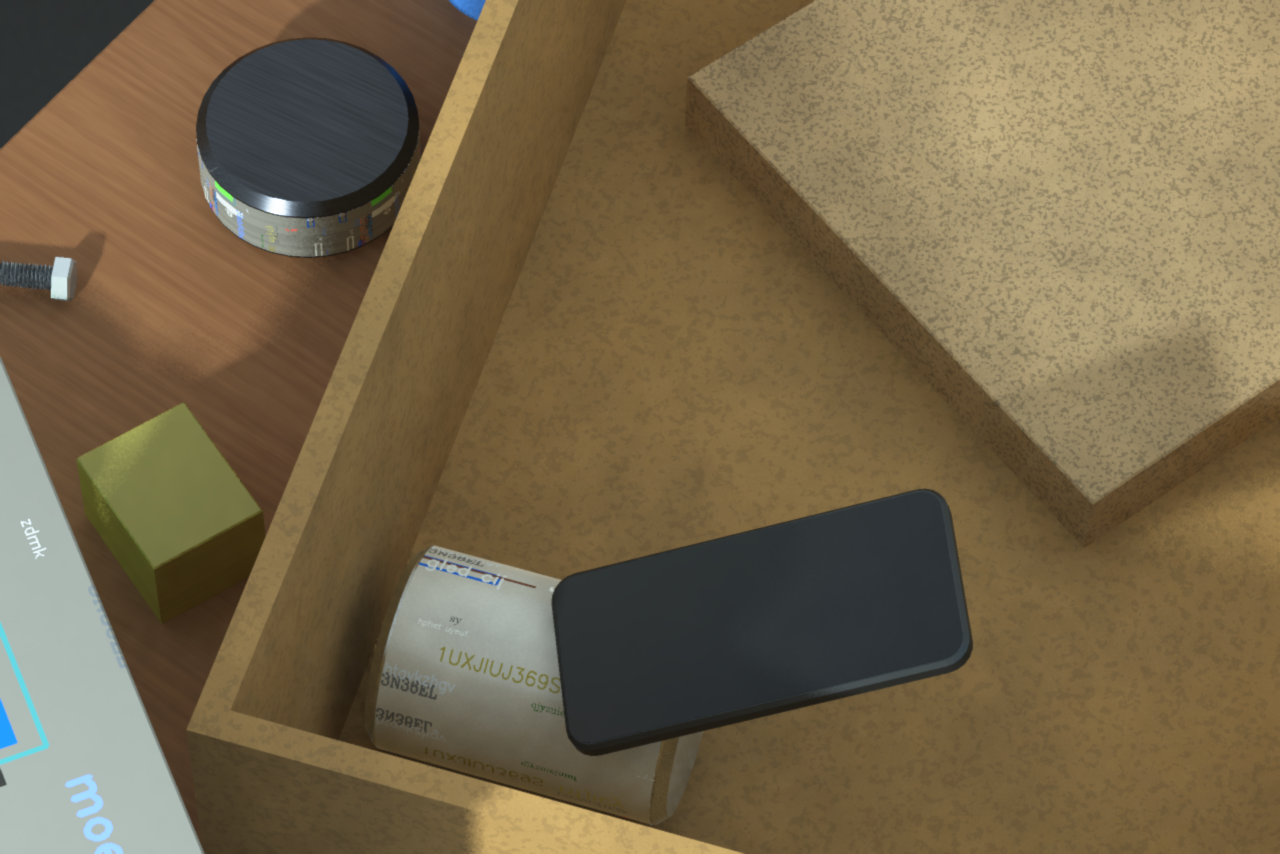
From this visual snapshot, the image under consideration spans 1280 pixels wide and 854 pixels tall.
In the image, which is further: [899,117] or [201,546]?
[899,117]

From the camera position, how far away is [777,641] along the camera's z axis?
5.104 feet

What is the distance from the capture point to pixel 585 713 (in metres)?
1.56

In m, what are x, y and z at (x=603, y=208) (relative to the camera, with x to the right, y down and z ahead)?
(-0.014, -0.084, 1.777)

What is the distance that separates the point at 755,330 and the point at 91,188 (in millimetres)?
263

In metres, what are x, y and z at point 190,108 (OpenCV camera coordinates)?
(-0.175, -0.124, 1.803)

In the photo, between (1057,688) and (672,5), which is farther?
(672,5)

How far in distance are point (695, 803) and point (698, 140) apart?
0.29 meters

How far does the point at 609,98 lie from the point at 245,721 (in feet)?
1.39

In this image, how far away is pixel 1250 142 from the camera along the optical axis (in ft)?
5.77

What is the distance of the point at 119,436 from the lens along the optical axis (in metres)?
1.67

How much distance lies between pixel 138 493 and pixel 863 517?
0.893 ft

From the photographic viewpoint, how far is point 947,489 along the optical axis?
5.612ft

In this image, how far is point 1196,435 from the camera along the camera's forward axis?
1688 mm

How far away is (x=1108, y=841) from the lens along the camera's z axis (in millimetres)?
1632

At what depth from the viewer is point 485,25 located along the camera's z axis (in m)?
1.61
